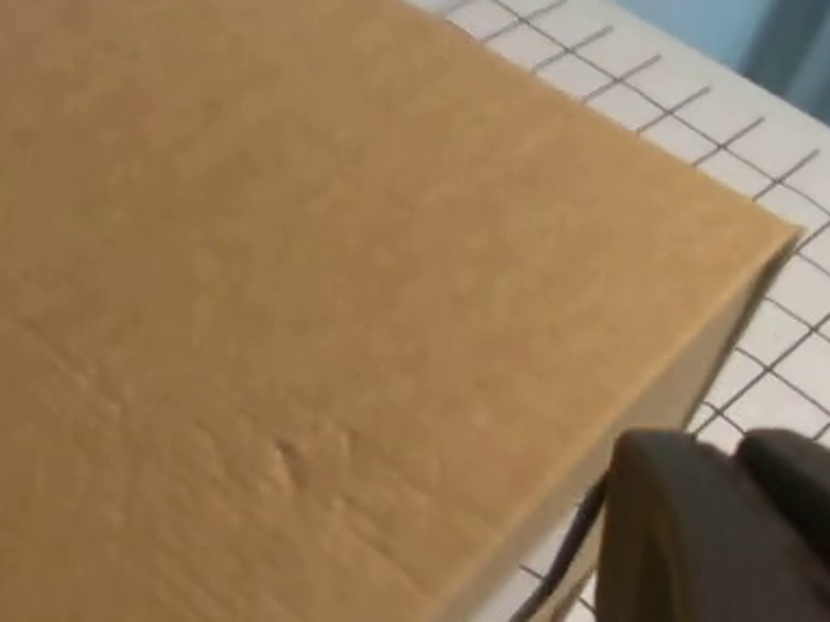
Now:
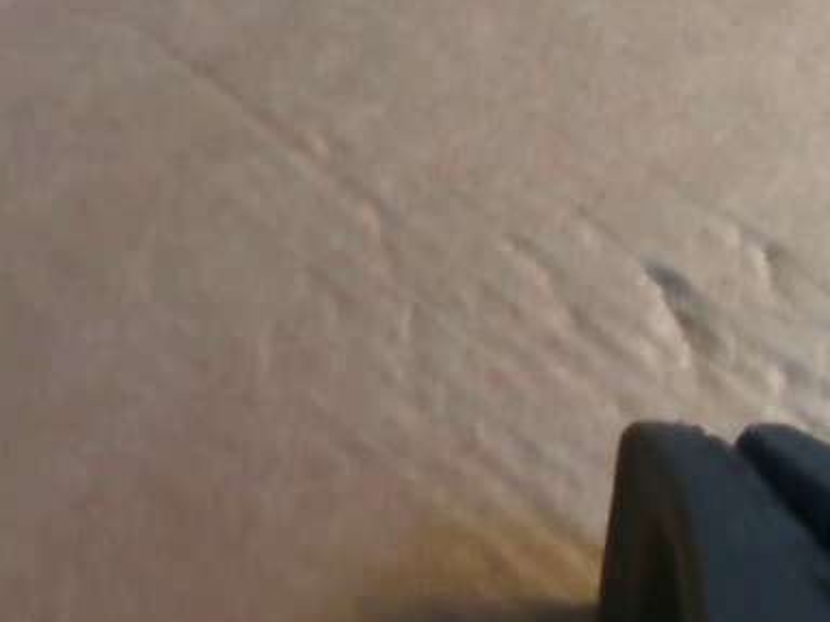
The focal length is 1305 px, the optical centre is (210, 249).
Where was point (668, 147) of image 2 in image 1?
[302, 378]
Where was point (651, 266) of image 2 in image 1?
[278, 441]
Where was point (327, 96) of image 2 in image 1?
[103, 343]
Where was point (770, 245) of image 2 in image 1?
[353, 432]
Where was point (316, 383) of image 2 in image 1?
[69, 492]
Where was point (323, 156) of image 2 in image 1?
[94, 376]
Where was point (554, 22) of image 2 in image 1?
[247, 307]
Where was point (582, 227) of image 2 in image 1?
[241, 419]
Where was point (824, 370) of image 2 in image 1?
[370, 500]
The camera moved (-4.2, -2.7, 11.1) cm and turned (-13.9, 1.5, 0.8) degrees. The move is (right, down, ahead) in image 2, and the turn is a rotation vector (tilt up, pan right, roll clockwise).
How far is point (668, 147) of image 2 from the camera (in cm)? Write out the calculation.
Same point in image 1: (302, 378)
Lens distortion: small
Corrected for the turn = (302, 378) rotated by (13.9, -1.5, -0.8) degrees = (268, 59)
Shift in x = 268 − 668 = -400 px
Pixels from centre = 268 − 210 = 58 px
Depth = (focal length × move right − pixels from centre × move ahead) ÷ shift = (1305 × (-4.2) − 58 × 11.1) ÷ (-400) = (-5481 − 643.8) ÷ (-400) = -6124.8 ÷ (-400) = 15.3 cm
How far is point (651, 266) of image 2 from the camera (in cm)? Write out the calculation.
Same point in image 1: (278, 441)
Lens distortion: small
Corrected for the turn = (278, 441) rotated by (13.9, -1.5, -0.8) degrees = (244, 122)
Shift in x = 244 − 651 = -407 px
Pixels from centre = 244 − 210 = 34 px
Depth = (focal length × move right − pixels from centre × move ahead) ÷ shift = (1305 × (-4.2) − 34 × 11.1) ÷ (-407) = (-5481 − 377.4) ÷ (-407) = -5858.4 ÷ (-407) = 14.4 cm
